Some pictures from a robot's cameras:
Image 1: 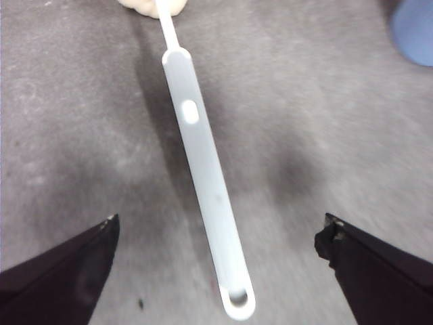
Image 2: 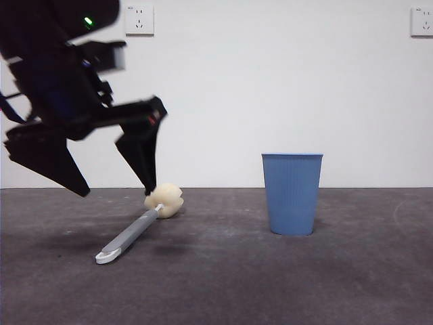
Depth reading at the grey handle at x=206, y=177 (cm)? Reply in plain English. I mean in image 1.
From the lens, the grey handle at x=206, y=177 is about 18.6 centimeters away.

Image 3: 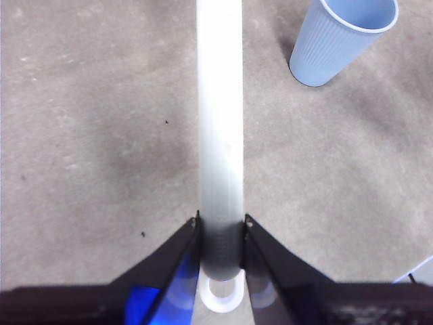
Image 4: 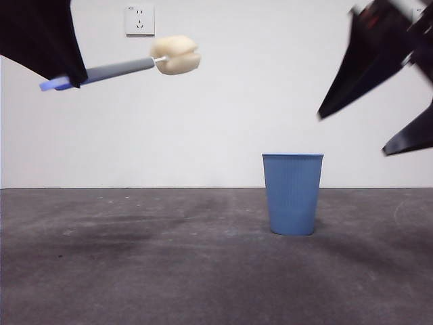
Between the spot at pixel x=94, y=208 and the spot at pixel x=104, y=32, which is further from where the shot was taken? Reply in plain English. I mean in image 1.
Of the spot at pixel x=104, y=32 and the spot at pixel x=94, y=208, the more distant from the viewpoint is the spot at pixel x=104, y=32.

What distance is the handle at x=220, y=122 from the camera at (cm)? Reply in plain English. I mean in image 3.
The range from the camera to the handle at x=220, y=122 is 11.3 centimeters.

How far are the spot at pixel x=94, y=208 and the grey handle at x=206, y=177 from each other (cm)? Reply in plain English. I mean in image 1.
The real-world distance between the spot at pixel x=94, y=208 and the grey handle at x=206, y=177 is approximately 7.0 centimeters.

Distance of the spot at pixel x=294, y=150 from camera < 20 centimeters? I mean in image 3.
no

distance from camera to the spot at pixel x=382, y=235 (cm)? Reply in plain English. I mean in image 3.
From the lens, the spot at pixel x=382, y=235 is about 32.6 centimeters away.

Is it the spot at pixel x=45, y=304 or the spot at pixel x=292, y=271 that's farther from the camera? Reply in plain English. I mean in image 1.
Seen from the camera, of the spot at pixel x=45, y=304 and the spot at pixel x=292, y=271 the further one is the spot at pixel x=292, y=271.

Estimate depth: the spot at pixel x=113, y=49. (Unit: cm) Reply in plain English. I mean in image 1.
The camera sees the spot at pixel x=113, y=49 at a depth of 21.4 centimeters.

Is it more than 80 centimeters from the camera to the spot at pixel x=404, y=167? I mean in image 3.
no

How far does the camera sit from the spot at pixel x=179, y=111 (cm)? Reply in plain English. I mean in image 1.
The spot at pixel x=179, y=111 lies at roughly 19.4 centimeters from the camera.

